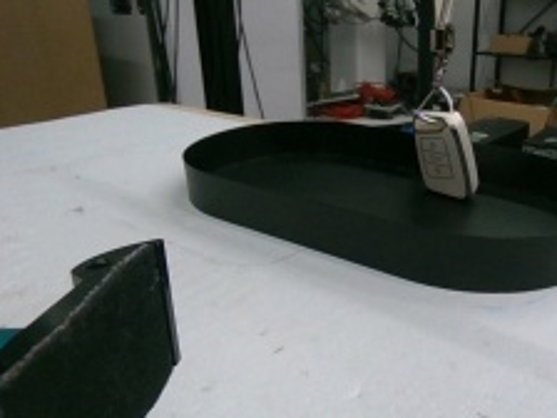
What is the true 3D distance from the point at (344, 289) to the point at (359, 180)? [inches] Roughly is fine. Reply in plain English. Just about 6 inches.
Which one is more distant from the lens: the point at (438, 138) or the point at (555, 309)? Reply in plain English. The point at (438, 138), I'd say.
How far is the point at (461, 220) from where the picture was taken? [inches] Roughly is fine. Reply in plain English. It's about 13 inches away.
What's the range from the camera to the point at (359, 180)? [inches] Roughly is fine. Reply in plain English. 16 inches, roughly.
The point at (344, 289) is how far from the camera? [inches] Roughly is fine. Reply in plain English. Looks like 10 inches.
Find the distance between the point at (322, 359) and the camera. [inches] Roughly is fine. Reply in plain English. About 8 inches from the camera.
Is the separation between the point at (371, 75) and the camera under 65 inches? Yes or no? No.
